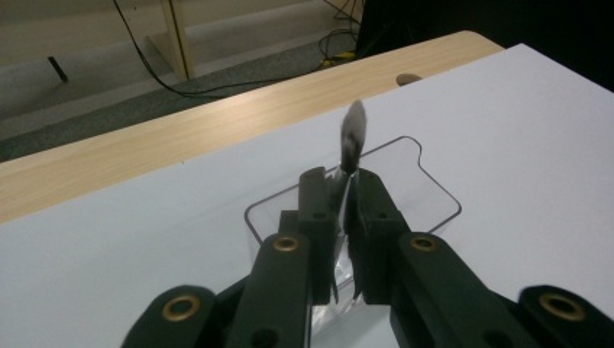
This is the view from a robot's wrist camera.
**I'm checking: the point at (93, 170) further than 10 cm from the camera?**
Yes

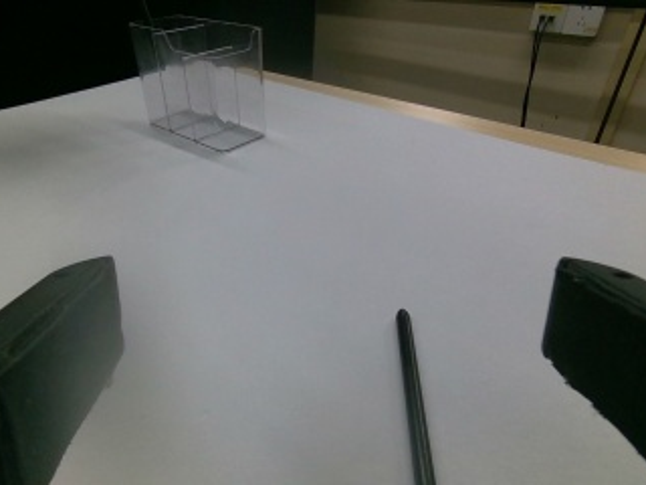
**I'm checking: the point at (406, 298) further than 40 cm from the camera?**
No

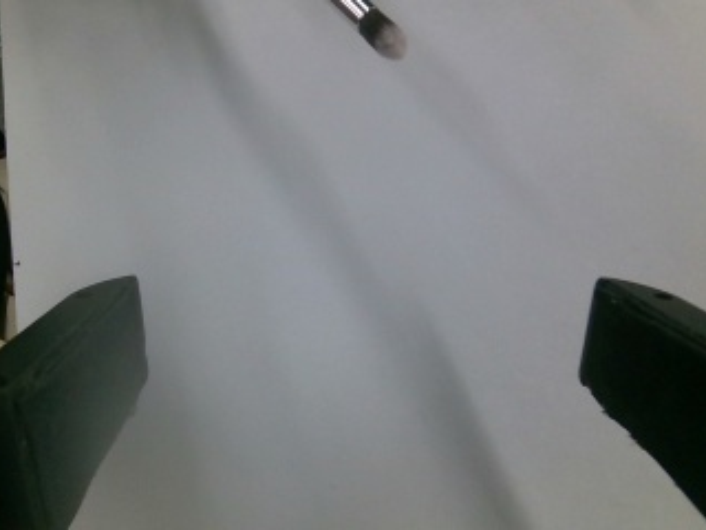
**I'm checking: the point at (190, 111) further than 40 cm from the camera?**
No

